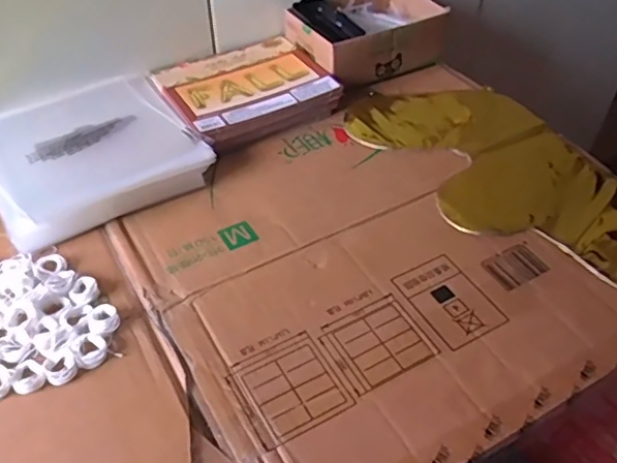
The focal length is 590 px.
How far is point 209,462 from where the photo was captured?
434 mm

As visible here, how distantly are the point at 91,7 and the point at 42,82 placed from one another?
10.9cm

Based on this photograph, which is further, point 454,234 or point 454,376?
point 454,234

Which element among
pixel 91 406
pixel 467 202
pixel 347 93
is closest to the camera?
pixel 91 406

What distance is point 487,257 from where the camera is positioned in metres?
0.588

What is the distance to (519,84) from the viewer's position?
119.2 centimetres

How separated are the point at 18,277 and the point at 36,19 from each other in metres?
0.333

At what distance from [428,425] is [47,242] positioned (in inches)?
15.82

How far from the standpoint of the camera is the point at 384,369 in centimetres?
49.6

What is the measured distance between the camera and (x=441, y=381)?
489 mm

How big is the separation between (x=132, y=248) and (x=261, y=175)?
17.3cm

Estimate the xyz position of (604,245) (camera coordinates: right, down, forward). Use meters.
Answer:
(0.299, 0.015, 0.611)

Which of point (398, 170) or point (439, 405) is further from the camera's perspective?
point (398, 170)

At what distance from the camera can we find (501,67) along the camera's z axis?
3.824 ft

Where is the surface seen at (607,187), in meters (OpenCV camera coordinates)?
(0.330, -0.048, 0.670)

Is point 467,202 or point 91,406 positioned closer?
point 91,406

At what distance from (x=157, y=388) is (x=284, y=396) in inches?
4.11

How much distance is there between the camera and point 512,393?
0.486 meters

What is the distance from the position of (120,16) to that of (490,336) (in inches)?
22.86

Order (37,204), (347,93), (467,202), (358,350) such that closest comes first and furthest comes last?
(358,350) → (37,204) → (467,202) → (347,93)

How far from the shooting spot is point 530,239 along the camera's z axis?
1.992ft

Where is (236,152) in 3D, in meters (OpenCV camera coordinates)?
(-0.085, -0.092, 0.691)

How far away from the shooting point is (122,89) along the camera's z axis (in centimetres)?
74.6
